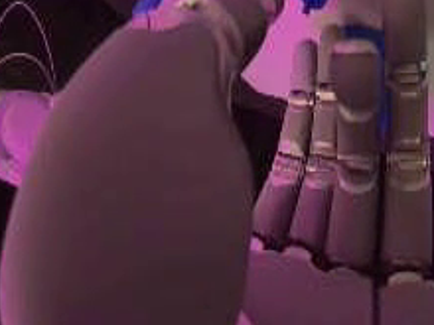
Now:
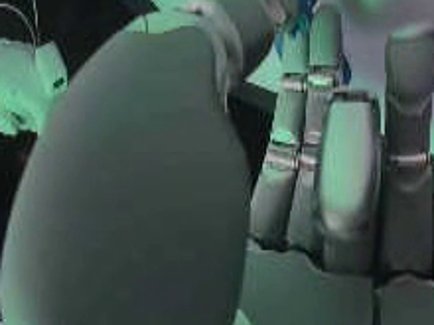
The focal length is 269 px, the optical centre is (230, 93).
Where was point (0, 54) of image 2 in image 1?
[15, 106]
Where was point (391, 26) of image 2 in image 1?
out of view
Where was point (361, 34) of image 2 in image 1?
out of view
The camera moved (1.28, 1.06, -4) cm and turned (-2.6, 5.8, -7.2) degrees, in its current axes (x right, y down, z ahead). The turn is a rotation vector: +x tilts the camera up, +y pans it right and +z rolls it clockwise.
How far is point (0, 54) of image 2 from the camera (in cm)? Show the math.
Same point in image 1: (15, 106)
Lens distortion: too large to triangulate
Depth by eye ~ 30.5 cm
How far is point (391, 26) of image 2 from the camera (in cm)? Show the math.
Same point in image 1: out of view, so can't triangulate
Depth by eye ~ 12.2 cm
